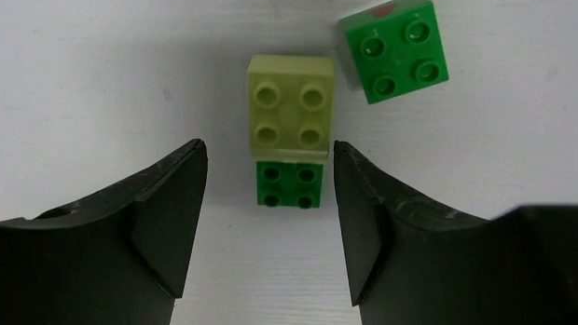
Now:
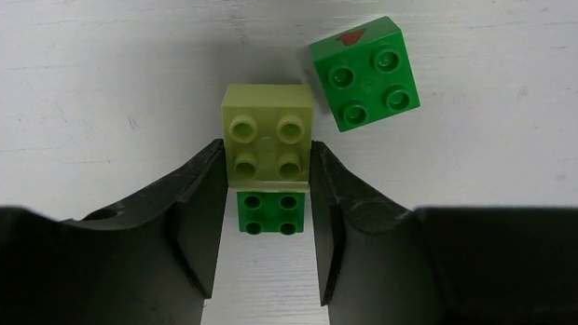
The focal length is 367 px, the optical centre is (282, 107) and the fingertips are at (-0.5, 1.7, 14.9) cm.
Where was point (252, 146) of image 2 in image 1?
[274, 112]
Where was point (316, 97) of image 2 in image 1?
[344, 70]
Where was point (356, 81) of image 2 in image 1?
[387, 52]
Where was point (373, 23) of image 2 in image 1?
out of view
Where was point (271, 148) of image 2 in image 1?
[293, 115]
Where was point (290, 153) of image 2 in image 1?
[312, 120]
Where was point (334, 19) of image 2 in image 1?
out of view
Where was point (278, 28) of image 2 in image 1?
[311, 2]
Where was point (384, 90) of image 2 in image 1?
[414, 62]
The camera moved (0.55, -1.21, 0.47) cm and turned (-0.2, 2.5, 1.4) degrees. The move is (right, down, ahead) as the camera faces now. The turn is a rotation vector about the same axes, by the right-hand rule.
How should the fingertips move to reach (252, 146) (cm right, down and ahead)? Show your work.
In image 1: (274, 112)
Lens distortion: small
With the camera's turn undone = (274, 112) rotated by (0.2, -2.5, -1.4) degrees = (258, 111)
Parallax in y = 111 - 146 = -35 px
Pixels from centre = 111 - 107 = 4 px
Depth = (focal length × move down - pixels from centre × move ahead) / parallax = (367 × (-1.21) - 4 × 0.47) / (-35) = (-444.07 - 1.88) / (-35) = -445.95 / (-35) = 12.7 cm
Right of the camera = (x - centre x) × depth / focal length = (252 - 282) × 12.7 / 367 = -1.0 cm
Down from the camera = (y - centre y) × depth / focal length = (146 - 107) × 12.7 / 367 = 1.3 cm
From the fingertips = (right, down, depth) - fingertips = (-1.0, 1.3, 12.7) - (-0.5, 1.7, 14.9) = (-0.5, -0.4, -2.2) cm
Would closing now pinch that exact spot? no
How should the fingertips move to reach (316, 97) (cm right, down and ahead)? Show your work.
In image 1: (344, 70)
Lens distortion: small
With the camera's turn undone = (344, 70) rotated by (0.2, -2.5, -1.4) degrees = (327, 68)
Parallax in y = 68 - 97 = -29 px
Pixels from centre = 68 - 107 = -39 px
Depth = (focal length × move down - pixels from centre × move ahead) / parallax = (367 × (-1.21) - (-39) × 0.47) / (-29) = (-444.07 - (-18.33)) / (-29) = -425.74 / (-29) = 14.7 cm
Right of the camera = (x - centre x) × depth / focal length = (316 - 282) × 14.7 / 367 = 1.4 cm
Down from the camera = (y - centre y) × depth / focal length = (97 - 107) × 14.7 / 367 = -0.4 cm
From the fingertips = (right, down, depth) - fingertips = (1.4, -0.4, 14.7) - (-0.5, 1.7, 14.9) = (1.9, -2.1, -0.2) cm
Would closing now pinch that exact spot? maybe
